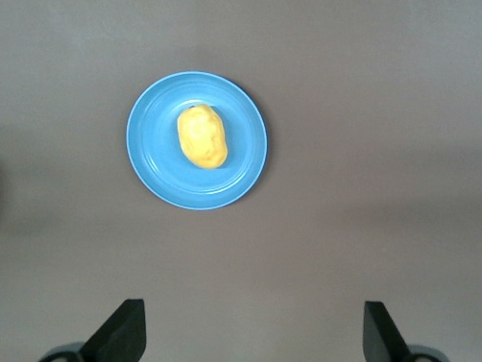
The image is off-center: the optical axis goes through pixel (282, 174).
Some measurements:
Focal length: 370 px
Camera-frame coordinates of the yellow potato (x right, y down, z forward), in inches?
-4.3, -2.6, 19.3
